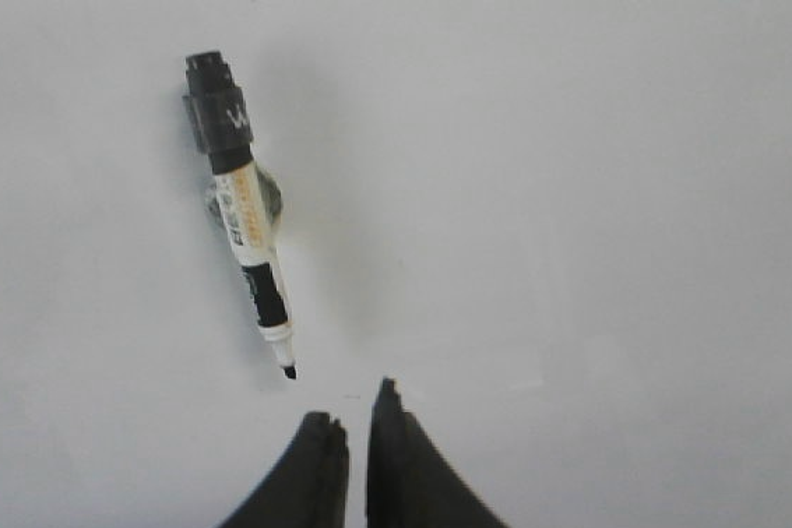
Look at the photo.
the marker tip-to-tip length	13.9 cm
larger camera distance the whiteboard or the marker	the whiteboard
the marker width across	1.8 cm
